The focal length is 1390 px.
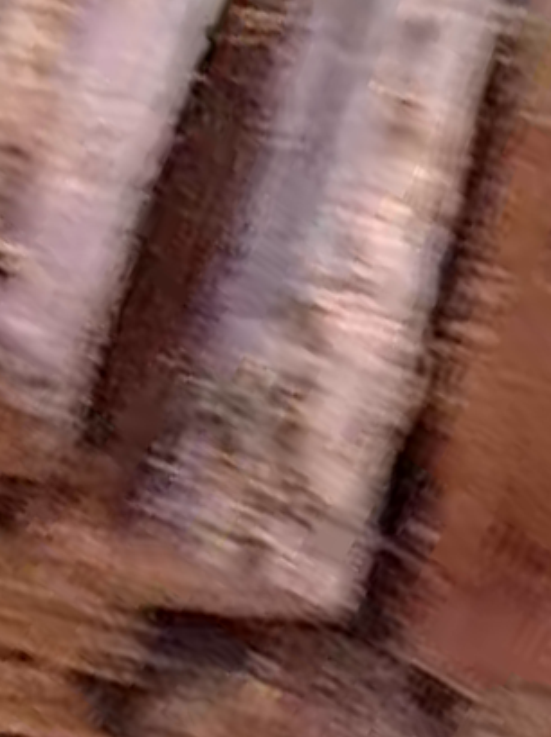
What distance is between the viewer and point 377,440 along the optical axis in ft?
2.578

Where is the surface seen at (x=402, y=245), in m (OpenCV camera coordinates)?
(0.072, -0.068, 0.806)

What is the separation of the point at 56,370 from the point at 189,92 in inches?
8.85

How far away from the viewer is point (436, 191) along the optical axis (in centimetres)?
85.6

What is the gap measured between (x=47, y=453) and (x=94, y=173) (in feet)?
0.463

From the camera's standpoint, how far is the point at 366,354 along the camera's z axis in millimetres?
790

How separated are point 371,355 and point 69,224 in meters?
0.188

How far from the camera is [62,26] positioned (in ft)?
2.395

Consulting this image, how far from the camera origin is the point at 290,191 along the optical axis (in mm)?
828

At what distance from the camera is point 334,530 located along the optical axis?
2.496 ft

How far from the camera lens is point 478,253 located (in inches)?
33.04

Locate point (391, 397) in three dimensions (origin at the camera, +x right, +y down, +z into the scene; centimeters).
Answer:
(6.7, 1.7, 80.7)

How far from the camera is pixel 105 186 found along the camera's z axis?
28.84 inches

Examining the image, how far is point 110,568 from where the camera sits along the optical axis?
31.51 inches

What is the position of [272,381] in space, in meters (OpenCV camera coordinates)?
(-0.001, 0.007, 0.736)
